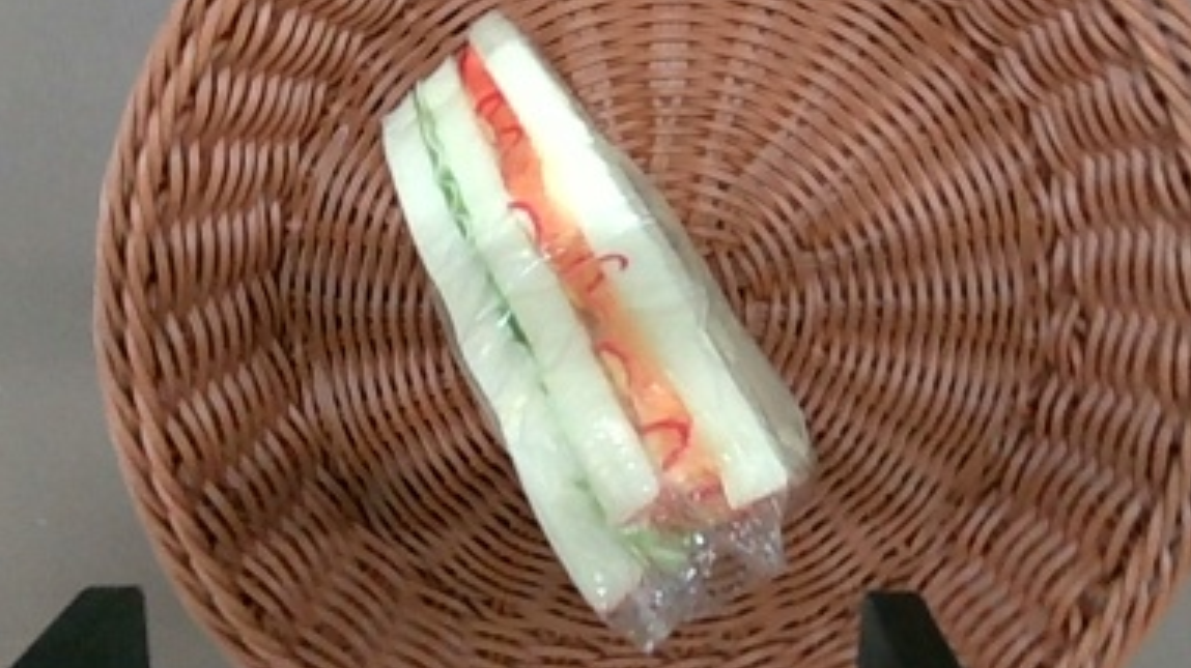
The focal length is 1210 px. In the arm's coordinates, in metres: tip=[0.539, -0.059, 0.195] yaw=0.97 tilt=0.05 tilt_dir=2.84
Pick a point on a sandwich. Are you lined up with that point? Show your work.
Sandwich: at (589, 340)
Going straight down, the gripper lands at: (546, 436)
Error right in the picture ≈ 0.008 m
Error up in the picture ≈ 0.018 m
Picture right, in the arm's axes = (cos(yaw), sin(yaw)) = (cos(0.97), sin(0.97)) = (0.565, 0.825)
Picture up, in the arm's axes = (-sin(yaw), cos(yaw)) = (-0.825, 0.565)
Move = error right × picture right + error up × picture up = 0.008 × (0.565, 0.825) + 0.018 × (-0.825, 0.565) = (-0.010, 0.017) m
New position = tip + move = (0.539, -0.059) + (-0.010, 0.017) = (0.529, -0.042) m
Distance to move = √((-0.010)² + 0.017²) = 0.01972 m
Lined up (within 0.02 m)? 0.01972 < 0.02, so yes
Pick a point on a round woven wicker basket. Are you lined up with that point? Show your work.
Round woven wicker basket: at (968, 23)
Going straight down, the gripper lands at: (546, 436)
Error right in the picture ≈ 0.111 m
Error up in the picture ≈ 0.086 m
Picture right, in the arm's axes = (cos(yaw), sin(yaw)) = (cos(0.97), sin(0.97)) = (0.565, 0.825)
Picture up, in the arm's axes = (-sin(yaw), cos(yaw)) = (-0.825, 0.565)
Move = error right × picture right + error up × picture up = 0.111 × (0.565, 0.825) + 0.086 × (-0.825, 0.565) = (-0.008, 0.140) m
New position = tip + move = (0.539, -0.059) + (-0.008, 0.140) = (0.531, 0.081) m
Distance to move = √((-0.008)² + 0.140²) = 0.140 m
Lined up (within 0.02 m)? 0.140 ≥ 0.02, so no
